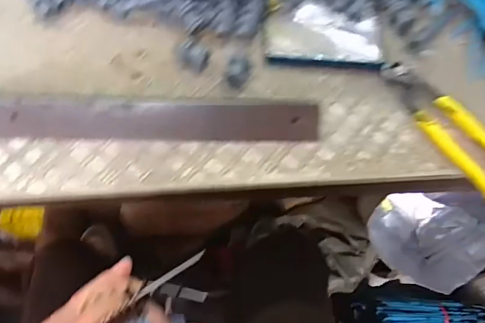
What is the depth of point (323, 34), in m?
0.416
